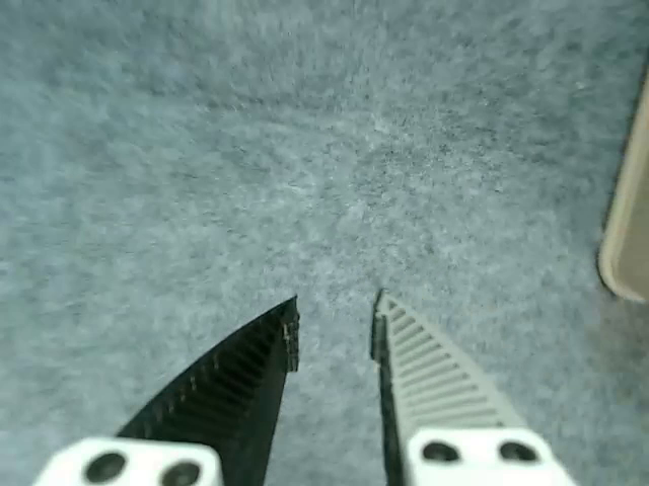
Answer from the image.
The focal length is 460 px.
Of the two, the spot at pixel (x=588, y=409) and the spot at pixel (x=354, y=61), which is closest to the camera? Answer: the spot at pixel (x=354, y=61)
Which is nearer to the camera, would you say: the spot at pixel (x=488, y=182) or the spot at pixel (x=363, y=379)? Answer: the spot at pixel (x=488, y=182)
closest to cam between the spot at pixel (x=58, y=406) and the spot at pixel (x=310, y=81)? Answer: the spot at pixel (x=310, y=81)
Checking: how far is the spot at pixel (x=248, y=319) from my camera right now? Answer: approx. 7.6 inches
